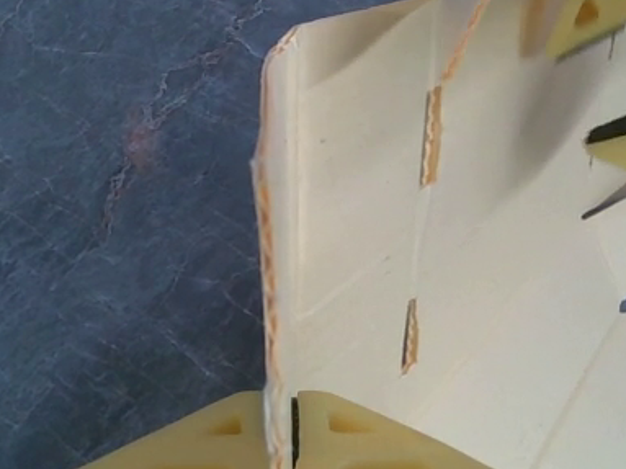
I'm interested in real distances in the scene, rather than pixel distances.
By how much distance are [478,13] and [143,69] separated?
124mm

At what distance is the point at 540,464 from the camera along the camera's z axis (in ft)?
0.69

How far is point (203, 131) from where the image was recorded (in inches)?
8.18

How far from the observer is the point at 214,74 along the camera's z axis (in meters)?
0.22

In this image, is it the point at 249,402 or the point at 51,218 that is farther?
the point at 51,218

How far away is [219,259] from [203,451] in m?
0.12

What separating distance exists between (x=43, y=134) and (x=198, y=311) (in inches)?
2.70

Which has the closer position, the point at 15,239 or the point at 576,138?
the point at 15,239

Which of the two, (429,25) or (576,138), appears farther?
(576,138)

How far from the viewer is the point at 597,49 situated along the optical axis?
0.574ft

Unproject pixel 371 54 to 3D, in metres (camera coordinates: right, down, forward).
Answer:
(0.009, -0.027, 0.097)

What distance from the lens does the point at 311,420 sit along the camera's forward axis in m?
0.08

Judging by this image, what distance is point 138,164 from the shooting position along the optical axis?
192mm

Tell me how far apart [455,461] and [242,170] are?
14.9cm

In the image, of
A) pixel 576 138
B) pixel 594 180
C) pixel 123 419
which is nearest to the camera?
pixel 123 419

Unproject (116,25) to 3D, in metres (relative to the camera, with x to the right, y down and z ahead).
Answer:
(-0.066, -0.070, 0.208)

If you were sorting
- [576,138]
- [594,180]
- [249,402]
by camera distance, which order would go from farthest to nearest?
[594,180]
[576,138]
[249,402]

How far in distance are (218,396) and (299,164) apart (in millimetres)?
104

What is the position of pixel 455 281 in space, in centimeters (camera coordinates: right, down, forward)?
(3.4, 1.1, 15.6)

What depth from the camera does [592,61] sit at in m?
0.18

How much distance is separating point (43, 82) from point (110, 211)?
0.152 ft

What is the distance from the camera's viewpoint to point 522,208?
175mm

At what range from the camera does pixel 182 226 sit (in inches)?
7.52
